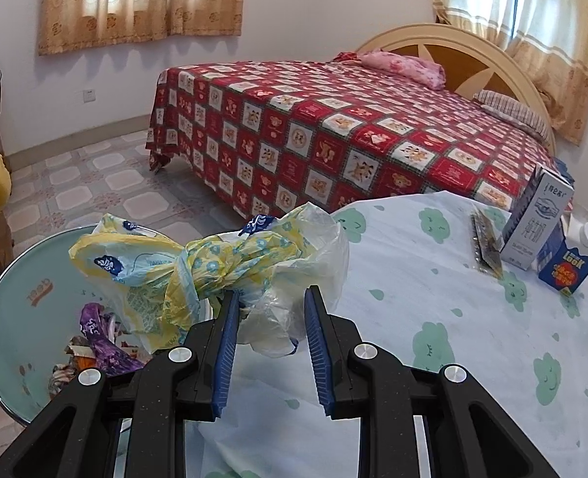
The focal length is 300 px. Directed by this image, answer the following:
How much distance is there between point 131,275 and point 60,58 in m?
2.052

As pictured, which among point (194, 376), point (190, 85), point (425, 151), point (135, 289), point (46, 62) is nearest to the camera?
point (194, 376)

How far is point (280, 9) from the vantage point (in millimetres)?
2157

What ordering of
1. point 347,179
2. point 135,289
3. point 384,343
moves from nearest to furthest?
point 135,289, point 384,343, point 347,179

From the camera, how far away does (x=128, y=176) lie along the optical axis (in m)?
1.446

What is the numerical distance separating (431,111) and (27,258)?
4.156 feet

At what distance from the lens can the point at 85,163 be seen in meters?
1.496

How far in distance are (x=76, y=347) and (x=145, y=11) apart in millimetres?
2072

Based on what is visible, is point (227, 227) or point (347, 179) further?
point (227, 227)

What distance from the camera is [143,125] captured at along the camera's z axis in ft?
6.408

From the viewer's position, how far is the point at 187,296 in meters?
0.113

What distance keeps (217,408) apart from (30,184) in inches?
76.54

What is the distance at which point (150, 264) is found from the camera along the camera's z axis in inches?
5.05

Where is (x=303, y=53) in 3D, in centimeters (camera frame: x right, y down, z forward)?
(13.2, -187.5, 267.2)

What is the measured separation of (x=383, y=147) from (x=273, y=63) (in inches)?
43.35

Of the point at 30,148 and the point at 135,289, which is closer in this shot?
the point at 135,289

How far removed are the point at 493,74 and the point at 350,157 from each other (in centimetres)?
206.8

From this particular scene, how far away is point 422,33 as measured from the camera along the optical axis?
6.362ft

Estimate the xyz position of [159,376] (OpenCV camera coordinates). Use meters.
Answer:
(-0.032, 0.035, 0.064)

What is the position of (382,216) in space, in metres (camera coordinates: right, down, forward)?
(0.104, -0.025, 0.343)

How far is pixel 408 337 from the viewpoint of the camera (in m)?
0.224

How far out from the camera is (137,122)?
1.907 m

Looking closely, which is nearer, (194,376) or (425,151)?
(194,376)
